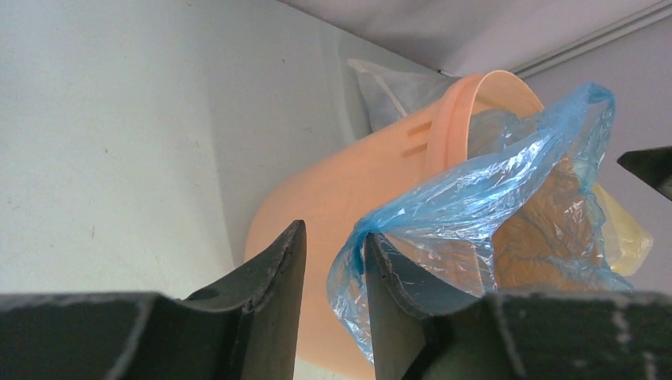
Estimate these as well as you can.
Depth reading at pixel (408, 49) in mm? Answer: 644 millimetres
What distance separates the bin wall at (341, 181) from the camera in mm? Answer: 251 millimetres
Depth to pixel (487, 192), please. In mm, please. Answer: 159 millimetres
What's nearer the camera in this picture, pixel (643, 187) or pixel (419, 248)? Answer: pixel (419, 248)
